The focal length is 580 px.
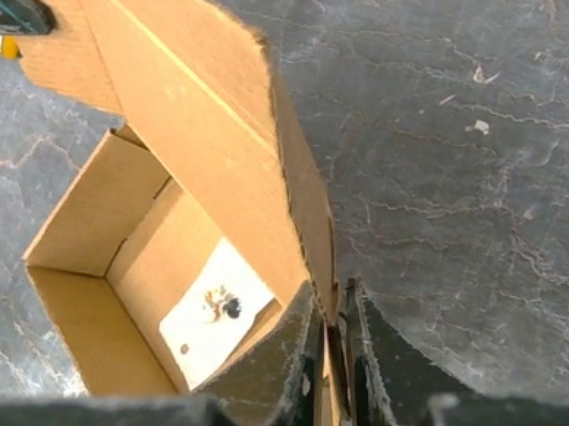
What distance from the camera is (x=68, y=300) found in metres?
0.34

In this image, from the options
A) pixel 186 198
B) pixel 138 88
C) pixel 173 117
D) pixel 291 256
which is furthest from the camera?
pixel 186 198

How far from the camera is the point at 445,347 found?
0.757 feet

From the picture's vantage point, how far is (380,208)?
26.7 centimetres

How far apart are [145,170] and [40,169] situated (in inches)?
7.01

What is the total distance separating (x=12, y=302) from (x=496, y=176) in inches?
14.62

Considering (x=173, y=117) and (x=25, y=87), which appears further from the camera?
(x=25, y=87)

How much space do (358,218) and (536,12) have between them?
12.1 centimetres

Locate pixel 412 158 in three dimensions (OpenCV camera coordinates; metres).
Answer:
(0.060, -0.025, 0.262)

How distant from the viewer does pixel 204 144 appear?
20.4 centimetres

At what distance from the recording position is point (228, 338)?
0.29 meters

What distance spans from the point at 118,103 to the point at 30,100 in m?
0.26

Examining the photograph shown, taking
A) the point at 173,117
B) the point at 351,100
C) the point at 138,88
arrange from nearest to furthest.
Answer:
the point at 173,117, the point at 138,88, the point at 351,100

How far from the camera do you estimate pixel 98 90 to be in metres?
0.29

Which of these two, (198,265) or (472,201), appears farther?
(198,265)

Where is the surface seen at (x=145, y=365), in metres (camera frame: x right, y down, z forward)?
(-0.075, 0.083, 0.319)

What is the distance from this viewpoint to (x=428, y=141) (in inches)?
10.23

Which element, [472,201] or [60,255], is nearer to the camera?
[472,201]

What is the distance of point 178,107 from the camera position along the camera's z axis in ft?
0.68

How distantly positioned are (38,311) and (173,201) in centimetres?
15.2

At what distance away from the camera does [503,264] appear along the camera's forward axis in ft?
0.73

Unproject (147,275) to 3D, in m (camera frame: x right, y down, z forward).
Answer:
(-0.081, 0.038, 0.351)

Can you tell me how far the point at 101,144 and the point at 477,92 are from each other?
19.0 centimetres
